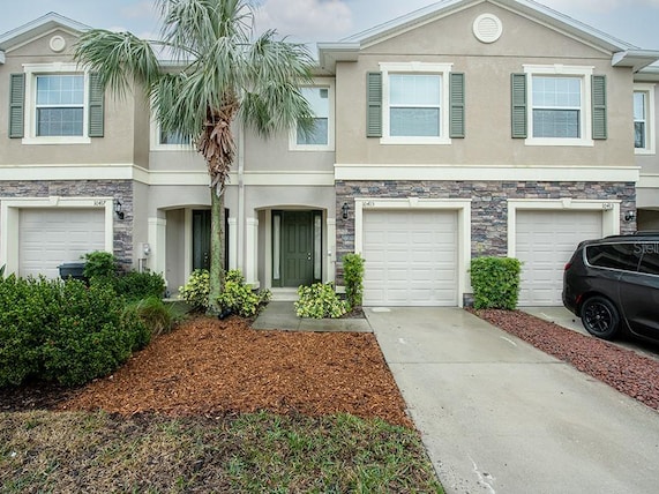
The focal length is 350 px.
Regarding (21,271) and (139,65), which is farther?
(21,271)

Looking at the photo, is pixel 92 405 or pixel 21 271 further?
pixel 21 271

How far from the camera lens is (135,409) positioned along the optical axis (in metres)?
3.39

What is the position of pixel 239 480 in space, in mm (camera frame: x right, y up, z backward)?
(-613, -1593, -2382)

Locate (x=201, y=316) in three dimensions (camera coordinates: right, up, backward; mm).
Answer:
(-2627, -1432, -7179)

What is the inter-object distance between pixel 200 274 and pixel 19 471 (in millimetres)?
6038

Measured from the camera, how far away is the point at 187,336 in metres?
5.76

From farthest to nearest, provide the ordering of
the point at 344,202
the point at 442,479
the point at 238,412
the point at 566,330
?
the point at 344,202 → the point at 566,330 → the point at 238,412 → the point at 442,479

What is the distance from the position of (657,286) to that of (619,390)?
7.22 ft

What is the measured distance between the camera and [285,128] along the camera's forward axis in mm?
7629

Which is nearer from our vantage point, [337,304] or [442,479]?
[442,479]

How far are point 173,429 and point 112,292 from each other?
2.38m

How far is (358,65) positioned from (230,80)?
3322mm

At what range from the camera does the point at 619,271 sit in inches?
223

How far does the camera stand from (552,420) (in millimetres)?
3272

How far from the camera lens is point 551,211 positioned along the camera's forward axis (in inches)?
328

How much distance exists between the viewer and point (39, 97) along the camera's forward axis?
28.1 feet

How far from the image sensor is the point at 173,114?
6.36 meters

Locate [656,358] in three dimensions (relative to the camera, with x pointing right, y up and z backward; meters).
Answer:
(4.73, -1.61, -5.01)

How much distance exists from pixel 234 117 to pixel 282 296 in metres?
4.63

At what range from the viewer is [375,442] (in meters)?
2.80

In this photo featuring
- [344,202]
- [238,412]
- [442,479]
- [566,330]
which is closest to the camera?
[442,479]

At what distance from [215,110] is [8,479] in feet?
19.2
